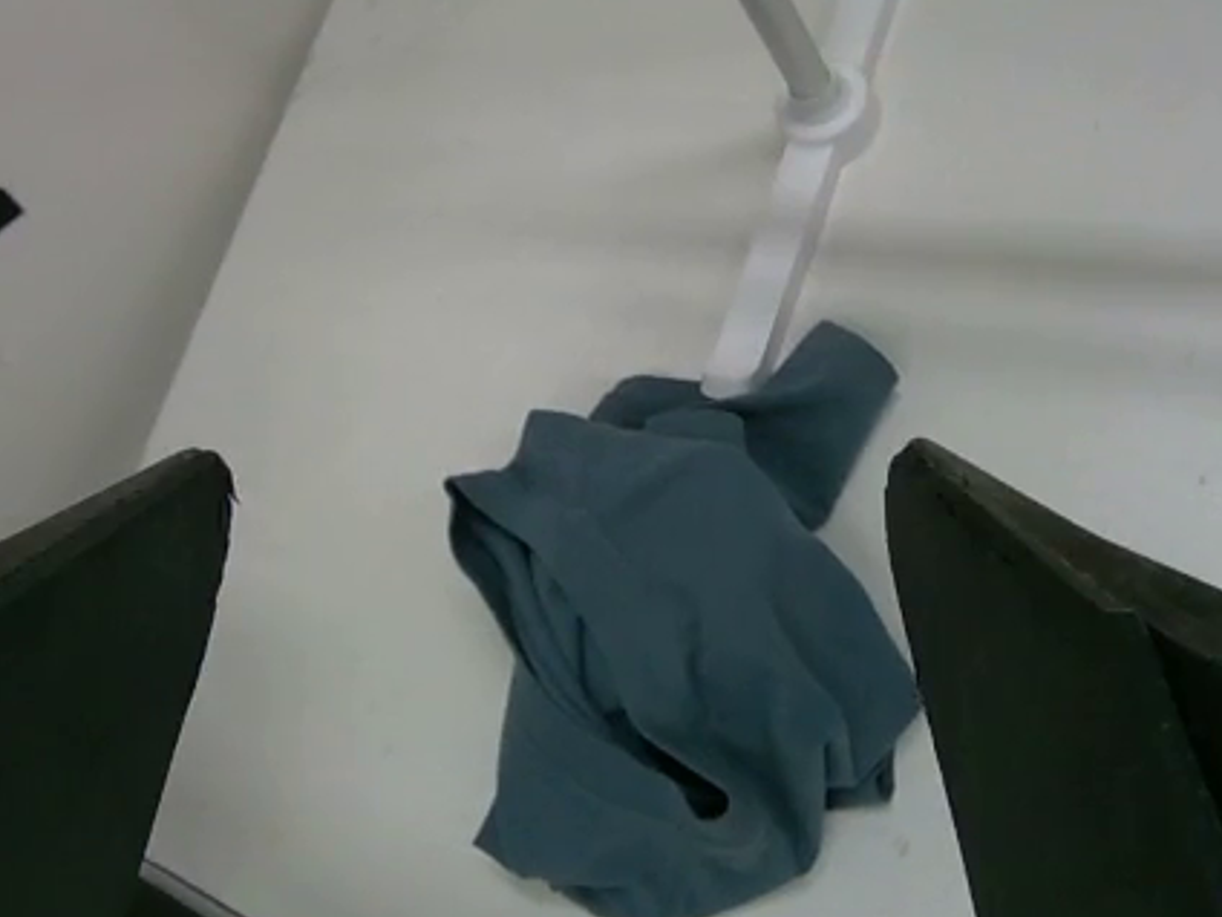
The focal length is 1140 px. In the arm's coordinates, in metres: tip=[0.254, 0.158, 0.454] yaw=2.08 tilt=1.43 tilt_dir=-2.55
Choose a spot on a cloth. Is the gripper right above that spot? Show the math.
Cloth: pixel (713, 684)
Where the gripper would land: (1106, 821)
Error right in the image ≈ -0.139 m
Error up in the image ≈ 0.058 m
Image right, in the arm's axes = (cos(yaw), sin(yaw)) = (cos(2.08), sin(2.08)) = (-0.487, 0.873)
Image up, in the arm's axes = (-sin(yaw), cos(yaw)) = (-0.873, -0.487)
Move = error right * image right + error up * image up = -0.139 * (-0.487, 0.873) + 0.058 * (-0.873, -0.487) = (0.017, -0.150) m
New position = tip + move = (0.254, 0.158) + (0.017, -0.150) = (0.271, 0.008) m
Length of the move = sqrt(0.017^2 + (-0.150)^2) = 0.151 m
Lined up (within 0.02 m)? 0.151 >= 0.02, so no
